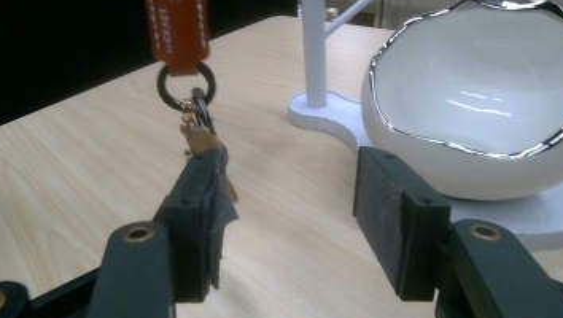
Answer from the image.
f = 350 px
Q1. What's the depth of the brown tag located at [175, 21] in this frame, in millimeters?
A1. 140 mm

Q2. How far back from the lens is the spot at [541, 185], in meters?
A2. 0.190 m

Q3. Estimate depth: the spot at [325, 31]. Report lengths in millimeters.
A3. 302 mm

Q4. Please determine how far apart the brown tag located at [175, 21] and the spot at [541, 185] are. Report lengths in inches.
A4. 7.9 in

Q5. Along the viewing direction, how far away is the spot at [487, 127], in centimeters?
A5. 25.1 cm

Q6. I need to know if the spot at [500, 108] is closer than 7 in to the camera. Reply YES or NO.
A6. NO

